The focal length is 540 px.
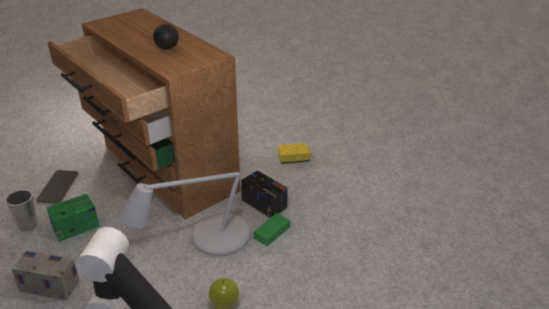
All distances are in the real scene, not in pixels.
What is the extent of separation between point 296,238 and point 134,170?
0.565 metres

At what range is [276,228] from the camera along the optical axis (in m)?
1.484

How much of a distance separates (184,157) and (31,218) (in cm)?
46.5

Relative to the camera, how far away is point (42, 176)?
1.719 meters

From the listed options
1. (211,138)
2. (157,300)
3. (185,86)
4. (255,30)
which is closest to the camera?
(157,300)

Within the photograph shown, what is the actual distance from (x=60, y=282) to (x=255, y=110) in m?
1.016

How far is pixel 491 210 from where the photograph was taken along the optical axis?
62.65 inches

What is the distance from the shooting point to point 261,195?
154.0 cm

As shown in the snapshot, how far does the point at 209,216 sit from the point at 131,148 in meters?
0.288

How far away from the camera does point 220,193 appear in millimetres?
1604

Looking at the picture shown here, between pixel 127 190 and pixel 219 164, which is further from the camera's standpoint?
pixel 127 190

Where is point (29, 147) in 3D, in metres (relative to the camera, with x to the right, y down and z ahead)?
(-0.834, -0.024, 1.852)

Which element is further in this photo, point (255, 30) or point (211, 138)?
point (255, 30)

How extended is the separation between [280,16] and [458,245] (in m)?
1.780

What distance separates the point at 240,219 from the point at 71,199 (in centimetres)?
47.1

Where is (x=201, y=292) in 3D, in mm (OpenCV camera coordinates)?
(-178, 339, 1333)

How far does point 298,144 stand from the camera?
5.931 ft

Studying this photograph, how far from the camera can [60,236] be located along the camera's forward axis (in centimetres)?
147.0

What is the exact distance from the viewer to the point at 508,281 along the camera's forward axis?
53.86 inches

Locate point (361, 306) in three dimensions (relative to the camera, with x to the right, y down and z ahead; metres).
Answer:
(0.209, 0.364, 1.299)

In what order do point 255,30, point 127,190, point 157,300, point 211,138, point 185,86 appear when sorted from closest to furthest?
1. point 157,300
2. point 185,86
3. point 211,138
4. point 127,190
5. point 255,30

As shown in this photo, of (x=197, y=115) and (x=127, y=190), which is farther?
(x=127, y=190)

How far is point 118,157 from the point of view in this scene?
175.9cm
